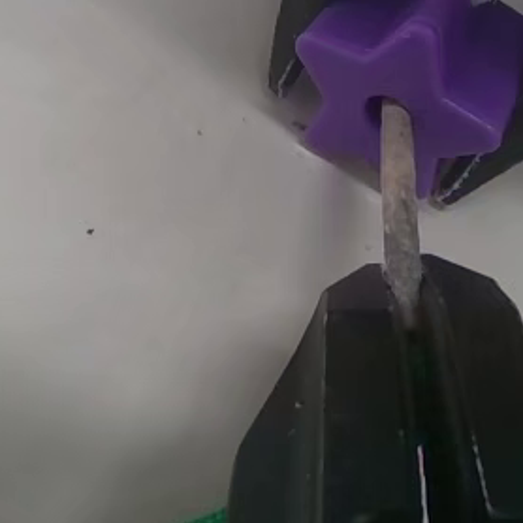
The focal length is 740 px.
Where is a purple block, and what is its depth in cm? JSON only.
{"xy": [420, 34], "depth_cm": 10.0}
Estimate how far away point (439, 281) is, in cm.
8.3
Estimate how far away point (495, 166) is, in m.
0.114
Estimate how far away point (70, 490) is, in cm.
8.8
